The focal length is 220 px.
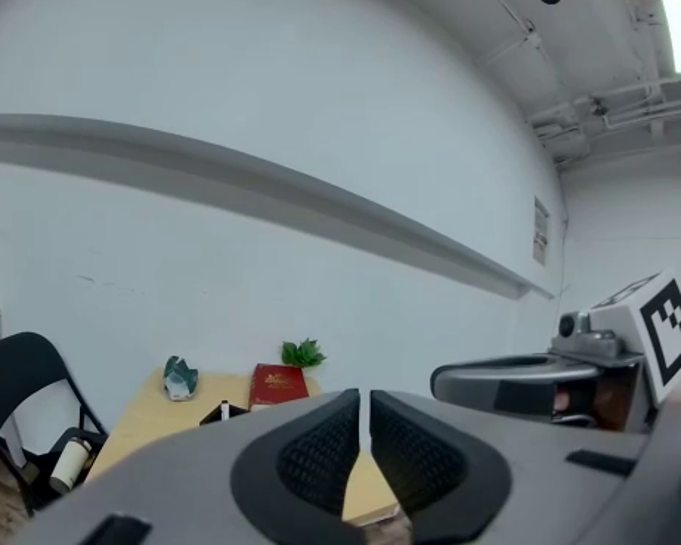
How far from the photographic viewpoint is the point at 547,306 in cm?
175.4

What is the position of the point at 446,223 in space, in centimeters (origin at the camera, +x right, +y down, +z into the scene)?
(50.6, -23.9, 98.3)

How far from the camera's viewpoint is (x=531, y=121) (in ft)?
5.016

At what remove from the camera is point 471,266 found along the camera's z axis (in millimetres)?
1315

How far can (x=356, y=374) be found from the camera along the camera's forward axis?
3.251 ft

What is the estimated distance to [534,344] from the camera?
167.7 centimetres

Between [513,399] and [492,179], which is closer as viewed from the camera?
[513,399]

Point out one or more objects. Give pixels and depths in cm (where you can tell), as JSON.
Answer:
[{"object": "table", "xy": [173, 424]}, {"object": "pen holder", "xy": [220, 411], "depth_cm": 39.6}]

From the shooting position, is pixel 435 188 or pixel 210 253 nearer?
pixel 210 253

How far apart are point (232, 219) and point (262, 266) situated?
20.4cm

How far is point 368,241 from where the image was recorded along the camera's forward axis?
0.998m

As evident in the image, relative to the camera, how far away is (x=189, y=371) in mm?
631

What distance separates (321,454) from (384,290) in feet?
3.282

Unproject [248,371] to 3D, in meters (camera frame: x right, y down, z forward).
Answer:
(-0.363, 0.382, 0.803)

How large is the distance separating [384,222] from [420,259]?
291mm

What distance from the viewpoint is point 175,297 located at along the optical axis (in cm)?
70.2

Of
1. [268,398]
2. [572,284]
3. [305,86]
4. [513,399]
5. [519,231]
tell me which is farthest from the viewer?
[572,284]

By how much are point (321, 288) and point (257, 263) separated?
0.270 meters
